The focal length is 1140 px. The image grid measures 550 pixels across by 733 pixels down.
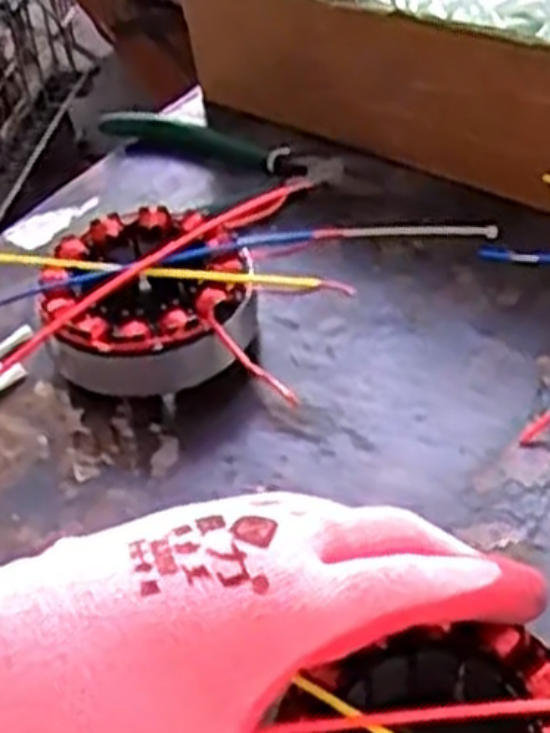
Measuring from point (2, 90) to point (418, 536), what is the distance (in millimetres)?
1162

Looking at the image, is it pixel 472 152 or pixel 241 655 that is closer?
pixel 241 655

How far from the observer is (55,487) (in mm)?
432

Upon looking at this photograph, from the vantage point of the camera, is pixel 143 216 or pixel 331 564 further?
pixel 143 216

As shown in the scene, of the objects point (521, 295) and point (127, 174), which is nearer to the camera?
point (521, 295)

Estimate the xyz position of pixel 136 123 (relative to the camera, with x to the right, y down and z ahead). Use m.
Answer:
(-0.072, -0.126, 0.590)

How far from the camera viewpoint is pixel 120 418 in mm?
448

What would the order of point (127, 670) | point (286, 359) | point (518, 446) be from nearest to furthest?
point (127, 670) < point (518, 446) < point (286, 359)

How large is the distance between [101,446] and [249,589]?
17.1 centimetres

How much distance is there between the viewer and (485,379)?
450 mm

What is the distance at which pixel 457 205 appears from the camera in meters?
0.531

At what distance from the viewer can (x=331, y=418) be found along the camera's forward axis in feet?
1.452

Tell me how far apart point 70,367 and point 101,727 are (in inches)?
8.96

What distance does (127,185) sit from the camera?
22.38 inches

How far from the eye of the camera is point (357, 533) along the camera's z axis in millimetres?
312

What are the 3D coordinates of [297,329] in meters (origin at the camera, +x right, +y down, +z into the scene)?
(0.009, -0.016, 0.478)

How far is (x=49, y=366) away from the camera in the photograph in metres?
0.477

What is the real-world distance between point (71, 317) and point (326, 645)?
199 mm

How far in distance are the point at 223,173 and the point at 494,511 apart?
0.782 feet

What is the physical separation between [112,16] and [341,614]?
951 mm

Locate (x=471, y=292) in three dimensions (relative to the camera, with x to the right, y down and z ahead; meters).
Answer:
(0.084, -0.032, 0.483)

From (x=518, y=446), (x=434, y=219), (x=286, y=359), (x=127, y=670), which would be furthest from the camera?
(x=434, y=219)

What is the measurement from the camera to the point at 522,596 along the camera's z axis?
317 mm
